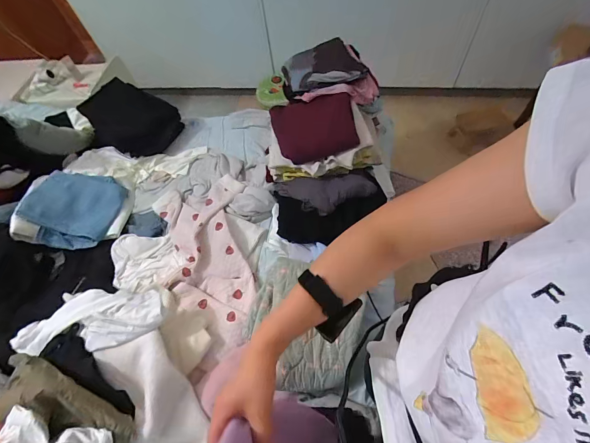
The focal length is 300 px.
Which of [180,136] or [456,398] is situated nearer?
[456,398]

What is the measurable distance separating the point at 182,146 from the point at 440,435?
4.416 feet

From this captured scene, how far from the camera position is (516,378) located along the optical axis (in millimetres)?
197

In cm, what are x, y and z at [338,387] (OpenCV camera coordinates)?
(11.7, 44.9, 81.1)

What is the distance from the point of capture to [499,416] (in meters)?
0.207

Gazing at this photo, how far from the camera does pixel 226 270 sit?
1.040 metres

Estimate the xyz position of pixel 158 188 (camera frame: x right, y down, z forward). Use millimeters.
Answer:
(-572, -139, 1253)

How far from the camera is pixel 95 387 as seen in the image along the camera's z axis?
739 millimetres

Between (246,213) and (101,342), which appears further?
(246,213)

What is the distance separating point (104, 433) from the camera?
2.300ft

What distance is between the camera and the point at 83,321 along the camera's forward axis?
2.716 feet

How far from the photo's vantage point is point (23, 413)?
72.3 cm

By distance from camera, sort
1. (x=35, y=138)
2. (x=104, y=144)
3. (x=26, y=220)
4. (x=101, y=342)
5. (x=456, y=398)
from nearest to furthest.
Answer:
1. (x=456, y=398)
2. (x=101, y=342)
3. (x=26, y=220)
4. (x=35, y=138)
5. (x=104, y=144)

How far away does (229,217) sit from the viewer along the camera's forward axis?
3.677 ft

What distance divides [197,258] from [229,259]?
11.0 cm

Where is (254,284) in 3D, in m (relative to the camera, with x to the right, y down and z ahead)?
(-0.135, 0.213, 1.010)

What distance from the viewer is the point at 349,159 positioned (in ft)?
3.139

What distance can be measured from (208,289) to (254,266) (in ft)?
0.565

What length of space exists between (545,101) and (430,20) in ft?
3.181

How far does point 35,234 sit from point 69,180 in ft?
0.776

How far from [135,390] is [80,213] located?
2.223ft

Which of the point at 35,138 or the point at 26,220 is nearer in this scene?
the point at 26,220

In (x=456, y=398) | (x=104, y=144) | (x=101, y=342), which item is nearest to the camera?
(x=456, y=398)
